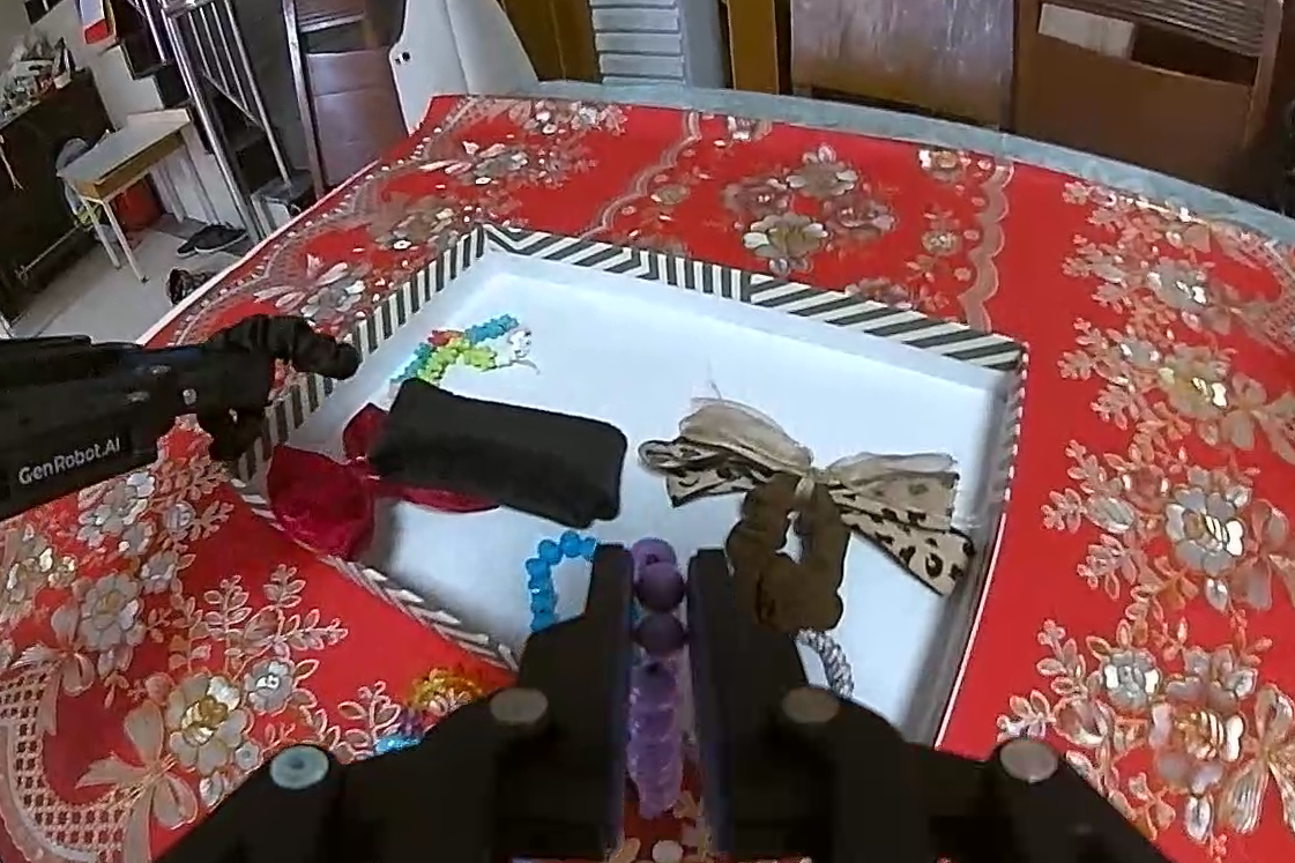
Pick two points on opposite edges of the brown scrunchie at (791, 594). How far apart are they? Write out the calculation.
Physical size ≈ 4.6 cm
Opposite edges: (725, 548), (845, 559)
Size in the image = √((845 - 725)² + (559 - 548)²) = 121 px
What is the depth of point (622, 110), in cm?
61.8
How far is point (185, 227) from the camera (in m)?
2.49
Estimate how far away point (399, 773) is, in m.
0.07
